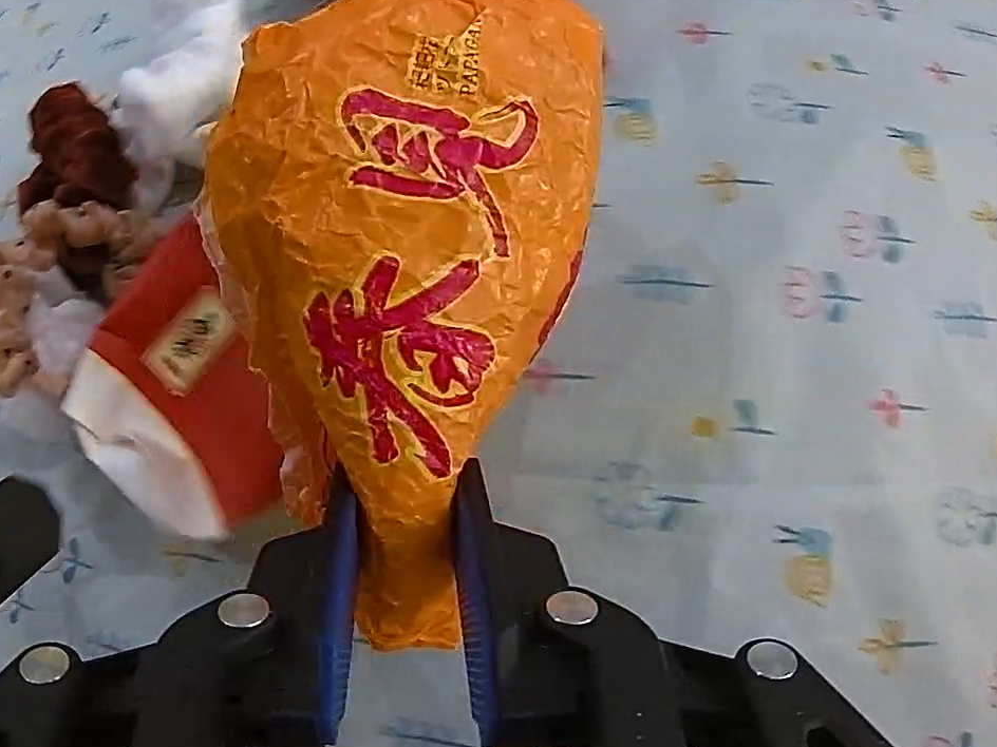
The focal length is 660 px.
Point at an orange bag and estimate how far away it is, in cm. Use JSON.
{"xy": [401, 165], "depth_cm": 11.0}
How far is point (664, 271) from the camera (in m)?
0.17
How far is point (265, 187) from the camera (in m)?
0.11
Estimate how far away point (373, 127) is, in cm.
11.1
